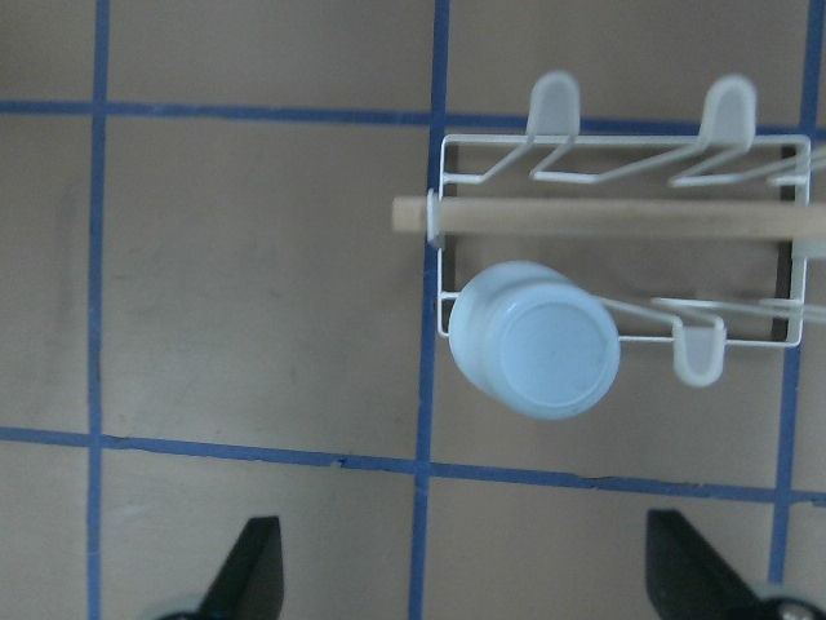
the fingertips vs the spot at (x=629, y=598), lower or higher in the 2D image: Higher.
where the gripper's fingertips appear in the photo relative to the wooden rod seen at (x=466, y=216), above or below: Below.
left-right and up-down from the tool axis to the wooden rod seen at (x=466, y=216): Right by 7 millimeters and up by 85 millimeters.
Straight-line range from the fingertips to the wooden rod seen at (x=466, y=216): 116 millimeters.
